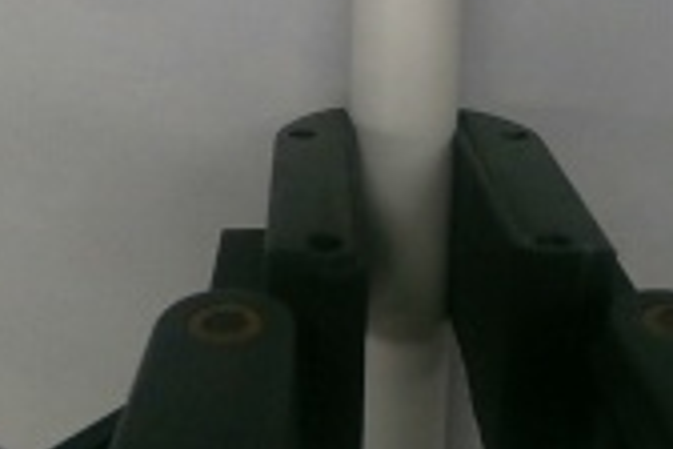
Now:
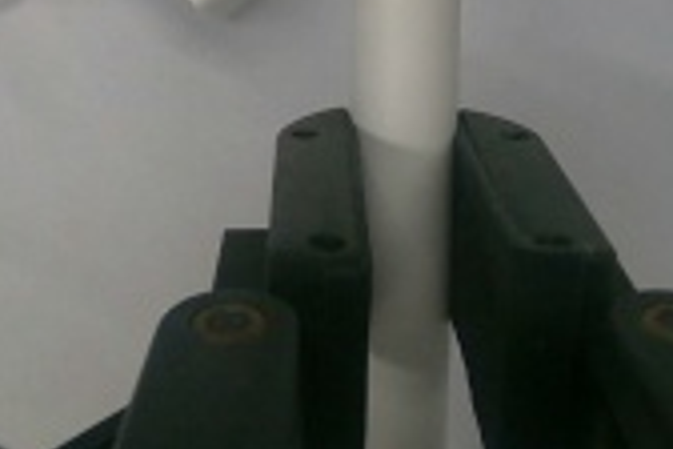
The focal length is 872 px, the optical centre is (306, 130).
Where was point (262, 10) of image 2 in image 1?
out of view
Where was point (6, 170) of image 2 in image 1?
out of view
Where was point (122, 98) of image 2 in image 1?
out of view
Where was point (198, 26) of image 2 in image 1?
out of view
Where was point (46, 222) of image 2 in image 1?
out of view
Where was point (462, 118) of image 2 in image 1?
on the gripper
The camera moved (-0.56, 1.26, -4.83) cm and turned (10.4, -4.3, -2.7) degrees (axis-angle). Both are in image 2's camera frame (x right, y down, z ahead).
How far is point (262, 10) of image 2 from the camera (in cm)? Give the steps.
Match in image 1: out of view, so can't triangulate
Depth: about 15.9 cm
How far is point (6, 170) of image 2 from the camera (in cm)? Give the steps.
Match in image 1: out of view, so can't triangulate
Depth: about 16.3 cm
